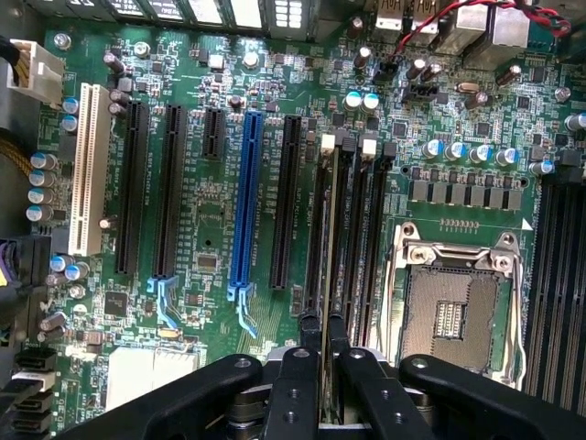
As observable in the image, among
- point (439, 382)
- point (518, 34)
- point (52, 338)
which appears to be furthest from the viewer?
point (52, 338)

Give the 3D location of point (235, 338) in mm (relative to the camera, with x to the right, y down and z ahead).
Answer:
(-31, 62, 196)

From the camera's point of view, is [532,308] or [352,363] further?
[532,308]

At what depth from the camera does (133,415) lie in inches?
3.00

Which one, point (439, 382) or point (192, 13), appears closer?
point (439, 382)

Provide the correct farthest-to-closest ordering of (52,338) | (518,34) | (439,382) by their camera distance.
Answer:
1. (52,338)
2. (518,34)
3. (439,382)

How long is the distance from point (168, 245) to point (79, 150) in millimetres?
63

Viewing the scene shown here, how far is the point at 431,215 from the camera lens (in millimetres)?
195

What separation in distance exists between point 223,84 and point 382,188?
0.330ft

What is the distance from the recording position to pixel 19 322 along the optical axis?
0.564 feet

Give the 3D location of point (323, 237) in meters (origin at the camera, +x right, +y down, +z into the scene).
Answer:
(0.017, 0.007, 0.193)

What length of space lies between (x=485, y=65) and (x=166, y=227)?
18.8 centimetres

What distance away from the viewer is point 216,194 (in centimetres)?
19.4

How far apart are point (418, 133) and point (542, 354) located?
0.140 meters

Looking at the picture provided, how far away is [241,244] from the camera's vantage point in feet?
0.607

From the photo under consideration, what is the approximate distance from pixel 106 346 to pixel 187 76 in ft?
0.501

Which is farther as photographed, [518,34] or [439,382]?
[518,34]

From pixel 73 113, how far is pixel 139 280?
0.305 feet

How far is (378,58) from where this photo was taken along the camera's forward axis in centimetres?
19.2

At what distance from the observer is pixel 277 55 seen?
191 mm

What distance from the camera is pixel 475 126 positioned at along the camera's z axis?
19.4 centimetres

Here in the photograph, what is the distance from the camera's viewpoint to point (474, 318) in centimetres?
19.6

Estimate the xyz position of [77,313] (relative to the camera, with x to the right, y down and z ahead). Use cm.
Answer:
(-11.6, 4.9, 19.3)
